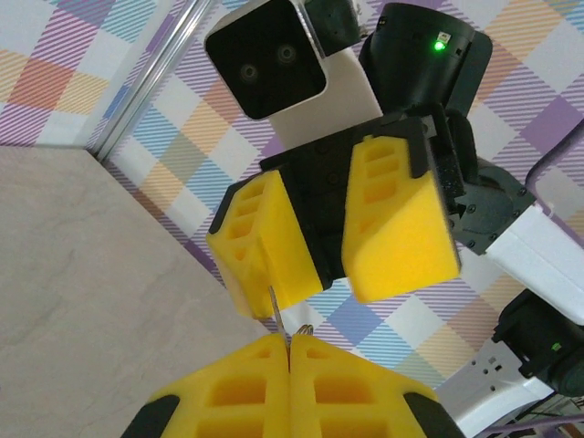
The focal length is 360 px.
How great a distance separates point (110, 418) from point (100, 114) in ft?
2.046

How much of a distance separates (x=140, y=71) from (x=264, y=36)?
0.742 meters

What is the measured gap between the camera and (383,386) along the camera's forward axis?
0.214ft

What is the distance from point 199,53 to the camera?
0.771 metres

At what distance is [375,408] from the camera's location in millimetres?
60

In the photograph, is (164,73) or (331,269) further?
(164,73)

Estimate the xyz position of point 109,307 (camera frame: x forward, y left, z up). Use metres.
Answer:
(0.507, 0.252, -0.124)

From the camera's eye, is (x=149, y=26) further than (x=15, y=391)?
Yes

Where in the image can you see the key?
(278,318)

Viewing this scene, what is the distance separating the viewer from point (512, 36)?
627mm

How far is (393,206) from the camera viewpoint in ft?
0.319

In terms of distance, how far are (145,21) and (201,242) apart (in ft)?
1.529

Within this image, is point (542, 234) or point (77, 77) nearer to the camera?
point (542, 234)

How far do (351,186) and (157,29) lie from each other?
772 millimetres

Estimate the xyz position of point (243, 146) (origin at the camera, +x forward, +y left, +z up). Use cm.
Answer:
(78.0, 9.5, 16.0)

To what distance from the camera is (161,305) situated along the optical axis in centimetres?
58.5

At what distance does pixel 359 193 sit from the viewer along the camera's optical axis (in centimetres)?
10.9

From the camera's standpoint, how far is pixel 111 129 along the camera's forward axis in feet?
2.669
